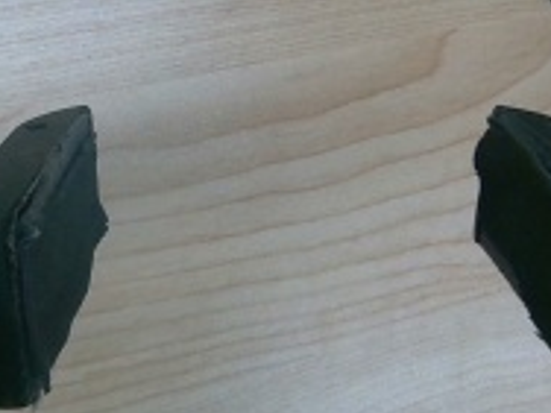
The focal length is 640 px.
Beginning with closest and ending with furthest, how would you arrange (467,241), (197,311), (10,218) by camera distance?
(10,218), (197,311), (467,241)

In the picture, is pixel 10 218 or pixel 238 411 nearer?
pixel 10 218

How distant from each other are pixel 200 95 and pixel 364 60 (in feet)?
0.18

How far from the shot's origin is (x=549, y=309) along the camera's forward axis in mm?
89

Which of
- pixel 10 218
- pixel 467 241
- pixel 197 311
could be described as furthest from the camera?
pixel 467 241

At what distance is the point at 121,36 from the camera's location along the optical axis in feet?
0.60

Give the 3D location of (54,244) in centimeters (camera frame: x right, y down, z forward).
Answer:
(-2.9, 0.5, 8.2)

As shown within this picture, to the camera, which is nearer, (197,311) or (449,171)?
(197,311)

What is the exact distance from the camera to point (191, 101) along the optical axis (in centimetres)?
18.5

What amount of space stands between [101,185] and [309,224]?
0.06 meters

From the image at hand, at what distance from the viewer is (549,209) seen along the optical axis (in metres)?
0.09

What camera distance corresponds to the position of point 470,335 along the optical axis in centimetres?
20.0

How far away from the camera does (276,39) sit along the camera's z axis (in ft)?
0.64

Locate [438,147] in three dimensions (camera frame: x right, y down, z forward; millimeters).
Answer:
(51, -19, 205)

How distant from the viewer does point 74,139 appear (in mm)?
93

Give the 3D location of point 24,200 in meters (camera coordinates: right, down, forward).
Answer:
(-0.030, -0.001, 0.076)

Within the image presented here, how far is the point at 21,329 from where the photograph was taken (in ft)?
0.24

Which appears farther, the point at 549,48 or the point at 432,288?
the point at 549,48

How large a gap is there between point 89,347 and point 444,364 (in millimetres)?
104

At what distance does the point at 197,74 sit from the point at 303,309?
2.96 inches

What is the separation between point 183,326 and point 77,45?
0.09m

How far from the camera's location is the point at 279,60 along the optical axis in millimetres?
194

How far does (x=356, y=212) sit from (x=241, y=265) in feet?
0.13
